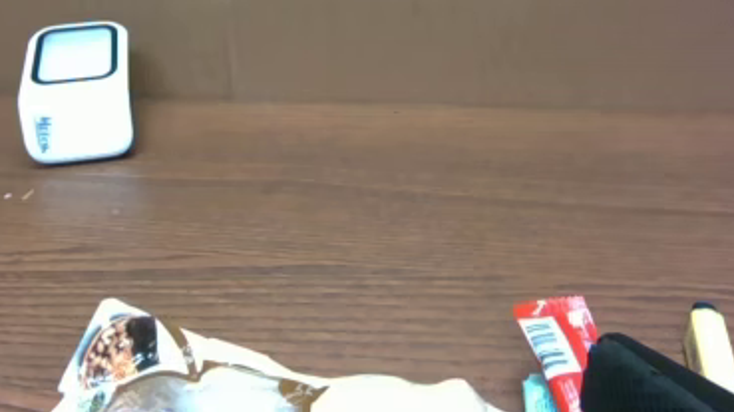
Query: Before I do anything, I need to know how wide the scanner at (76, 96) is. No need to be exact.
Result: ~9cm.
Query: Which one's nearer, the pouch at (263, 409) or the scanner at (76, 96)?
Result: The pouch.
